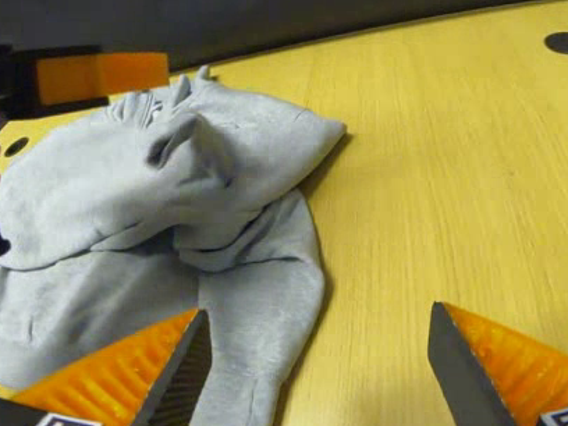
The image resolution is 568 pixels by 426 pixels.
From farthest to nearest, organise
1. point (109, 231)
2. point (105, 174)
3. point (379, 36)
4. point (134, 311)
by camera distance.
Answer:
point (379, 36) > point (105, 174) > point (109, 231) > point (134, 311)

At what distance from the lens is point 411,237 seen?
32.0 centimetres

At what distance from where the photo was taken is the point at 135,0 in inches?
22.63

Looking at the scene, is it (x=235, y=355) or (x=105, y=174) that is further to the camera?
(x=105, y=174)

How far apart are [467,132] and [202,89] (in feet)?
1.089

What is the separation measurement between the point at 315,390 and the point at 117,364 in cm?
17.5

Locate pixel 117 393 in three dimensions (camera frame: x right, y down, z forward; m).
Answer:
(-0.043, 0.055, 0.103)

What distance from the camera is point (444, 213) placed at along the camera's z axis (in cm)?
32.1

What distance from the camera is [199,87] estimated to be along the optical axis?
544 mm

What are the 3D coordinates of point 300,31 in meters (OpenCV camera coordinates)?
(0.021, -0.293, 0.588)

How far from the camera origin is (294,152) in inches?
14.94

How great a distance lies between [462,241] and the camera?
11.79 inches

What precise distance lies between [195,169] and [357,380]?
9.53 inches

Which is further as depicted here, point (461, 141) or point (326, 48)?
point (326, 48)

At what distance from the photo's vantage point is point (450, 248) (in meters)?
0.299

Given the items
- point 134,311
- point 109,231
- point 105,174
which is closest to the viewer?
point 134,311

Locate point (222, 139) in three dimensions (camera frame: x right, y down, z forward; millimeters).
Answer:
(-61, -79, 424)

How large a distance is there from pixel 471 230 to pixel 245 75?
42.0 centimetres

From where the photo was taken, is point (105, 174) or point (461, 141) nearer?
point (461, 141)

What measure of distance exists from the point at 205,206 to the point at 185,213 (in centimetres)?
1.7

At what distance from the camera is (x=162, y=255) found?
375 mm

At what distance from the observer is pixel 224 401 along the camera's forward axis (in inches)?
10.16

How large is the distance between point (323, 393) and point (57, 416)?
0.673ft
